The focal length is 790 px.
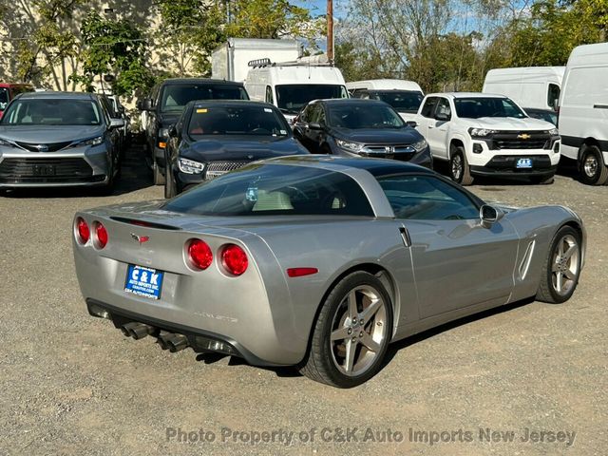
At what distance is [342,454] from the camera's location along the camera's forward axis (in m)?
3.80

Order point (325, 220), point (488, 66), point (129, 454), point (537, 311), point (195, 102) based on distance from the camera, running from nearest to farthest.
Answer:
1. point (129, 454)
2. point (325, 220)
3. point (537, 311)
4. point (195, 102)
5. point (488, 66)

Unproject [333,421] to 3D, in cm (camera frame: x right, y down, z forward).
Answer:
(16, 101, 416)

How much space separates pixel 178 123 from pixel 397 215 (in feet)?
25.0

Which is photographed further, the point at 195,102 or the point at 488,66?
the point at 488,66

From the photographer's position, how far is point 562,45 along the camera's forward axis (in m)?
25.5

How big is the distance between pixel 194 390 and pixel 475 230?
225cm

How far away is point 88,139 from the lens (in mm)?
12516

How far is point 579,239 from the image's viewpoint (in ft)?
21.5

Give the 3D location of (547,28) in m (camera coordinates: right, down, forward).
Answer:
(8.48, -6.96, 27.67)

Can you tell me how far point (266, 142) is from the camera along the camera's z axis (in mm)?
11023

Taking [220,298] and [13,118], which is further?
[13,118]

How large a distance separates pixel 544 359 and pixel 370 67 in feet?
110

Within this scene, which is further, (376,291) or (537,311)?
(537,311)

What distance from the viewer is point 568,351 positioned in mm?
5320

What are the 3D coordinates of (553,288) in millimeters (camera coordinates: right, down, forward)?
(1977, 478, 6301)

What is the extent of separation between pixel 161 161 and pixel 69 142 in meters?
2.01

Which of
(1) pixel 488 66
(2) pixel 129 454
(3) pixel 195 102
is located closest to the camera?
(2) pixel 129 454

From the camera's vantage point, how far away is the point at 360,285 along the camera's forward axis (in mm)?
4582

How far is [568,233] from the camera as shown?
6.40 meters

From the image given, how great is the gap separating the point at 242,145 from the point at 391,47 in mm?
27298

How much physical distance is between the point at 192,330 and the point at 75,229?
1263 mm

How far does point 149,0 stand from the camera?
2939 centimetres
